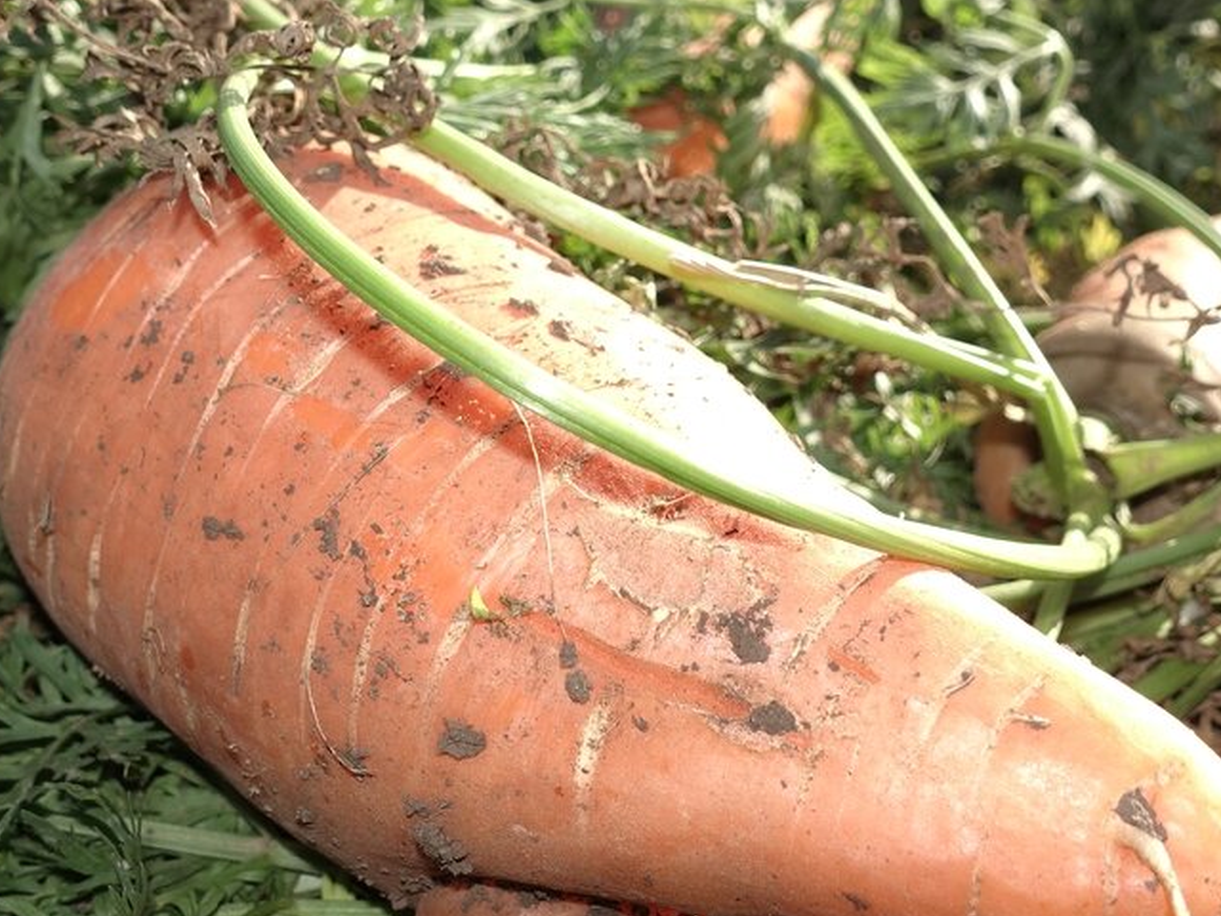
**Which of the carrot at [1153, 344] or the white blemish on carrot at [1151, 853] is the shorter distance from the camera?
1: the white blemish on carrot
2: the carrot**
1

